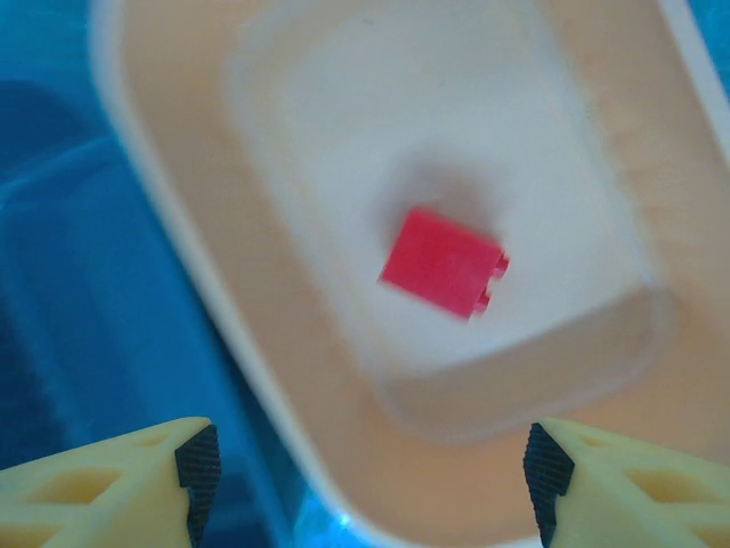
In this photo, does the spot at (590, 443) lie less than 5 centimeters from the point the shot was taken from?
no
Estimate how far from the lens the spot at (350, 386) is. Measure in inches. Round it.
Approximately 8 inches.
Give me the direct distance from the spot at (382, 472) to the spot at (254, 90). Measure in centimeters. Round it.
That's roughly 17 centimeters.
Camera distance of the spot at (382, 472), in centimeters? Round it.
Roughly 19 centimeters.
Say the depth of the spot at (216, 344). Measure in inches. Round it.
The depth is 6 inches.
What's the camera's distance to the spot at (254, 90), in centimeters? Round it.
Maybe 20 centimeters.
